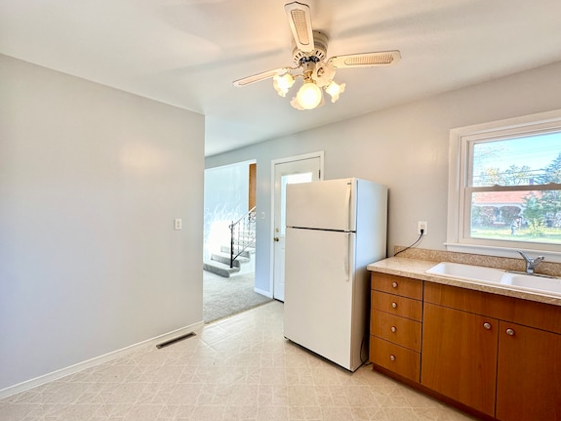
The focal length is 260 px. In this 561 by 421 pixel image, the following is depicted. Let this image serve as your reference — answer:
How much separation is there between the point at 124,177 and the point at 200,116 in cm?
106

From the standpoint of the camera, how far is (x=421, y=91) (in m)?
2.32

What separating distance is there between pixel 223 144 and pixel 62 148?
2467 millimetres

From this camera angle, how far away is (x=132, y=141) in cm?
236

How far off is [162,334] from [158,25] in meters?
2.59

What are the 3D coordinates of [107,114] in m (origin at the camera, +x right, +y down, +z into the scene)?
(-1.48, -0.81, 2.21)

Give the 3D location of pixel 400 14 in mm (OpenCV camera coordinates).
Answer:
(632, -1037, 1433)

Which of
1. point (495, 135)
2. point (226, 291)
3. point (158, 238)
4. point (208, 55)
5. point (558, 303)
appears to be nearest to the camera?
point (558, 303)

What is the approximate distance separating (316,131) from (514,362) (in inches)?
109

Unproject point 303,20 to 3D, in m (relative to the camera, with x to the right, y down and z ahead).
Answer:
(0.09, -0.77, 1.09)

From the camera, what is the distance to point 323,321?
90.8 inches

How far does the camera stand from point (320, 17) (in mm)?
1440

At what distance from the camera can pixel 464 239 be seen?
88.7 inches

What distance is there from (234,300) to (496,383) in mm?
2939

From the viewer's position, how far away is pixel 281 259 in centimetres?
376

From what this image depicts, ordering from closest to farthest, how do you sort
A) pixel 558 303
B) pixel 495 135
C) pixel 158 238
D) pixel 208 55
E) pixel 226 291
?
pixel 558 303
pixel 208 55
pixel 495 135
pixel 158 238
pixel 226 291

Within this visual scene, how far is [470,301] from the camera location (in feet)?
5.60

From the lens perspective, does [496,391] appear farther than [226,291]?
No

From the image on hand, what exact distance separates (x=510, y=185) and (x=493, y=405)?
5.09 ft

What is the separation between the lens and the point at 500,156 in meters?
2.16

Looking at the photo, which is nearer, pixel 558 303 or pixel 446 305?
pixel 558 303

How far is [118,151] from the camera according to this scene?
7.45ft

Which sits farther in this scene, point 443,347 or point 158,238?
point 158,238
